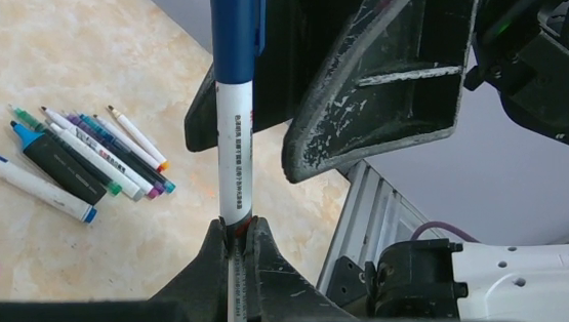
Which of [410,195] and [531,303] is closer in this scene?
[531,303]

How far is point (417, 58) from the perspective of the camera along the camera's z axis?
163 millimetres

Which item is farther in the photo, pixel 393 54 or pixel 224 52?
pixel 393 54

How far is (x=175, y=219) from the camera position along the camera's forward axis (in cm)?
42.5

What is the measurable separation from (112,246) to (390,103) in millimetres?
292

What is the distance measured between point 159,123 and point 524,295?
37.6 centimetres

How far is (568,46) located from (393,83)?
11.7cm

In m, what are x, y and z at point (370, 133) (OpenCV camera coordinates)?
(0.029, -0.009, 0.154)

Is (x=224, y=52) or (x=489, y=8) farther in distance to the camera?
(x=489, y=8)

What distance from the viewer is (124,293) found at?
35.1 cm

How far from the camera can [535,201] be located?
2.199ft

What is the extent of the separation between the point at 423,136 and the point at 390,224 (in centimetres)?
52.2

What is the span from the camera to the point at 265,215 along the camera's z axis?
0.512 m

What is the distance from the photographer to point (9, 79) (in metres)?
0.390

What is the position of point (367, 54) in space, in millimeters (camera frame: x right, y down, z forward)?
(25, -32, 138)

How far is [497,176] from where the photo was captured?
2.201 feet

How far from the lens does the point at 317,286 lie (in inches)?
19.79

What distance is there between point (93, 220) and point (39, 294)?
0.255 ft

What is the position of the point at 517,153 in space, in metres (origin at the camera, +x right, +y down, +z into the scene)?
(0.320, -0.010, 0.644)

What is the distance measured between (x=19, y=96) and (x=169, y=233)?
0.187 m

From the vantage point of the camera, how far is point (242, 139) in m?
0.127

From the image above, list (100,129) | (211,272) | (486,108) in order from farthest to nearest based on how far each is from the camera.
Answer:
(486,108), (100,129), (211,272)

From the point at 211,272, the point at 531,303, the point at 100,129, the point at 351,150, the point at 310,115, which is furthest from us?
the point at 100,129
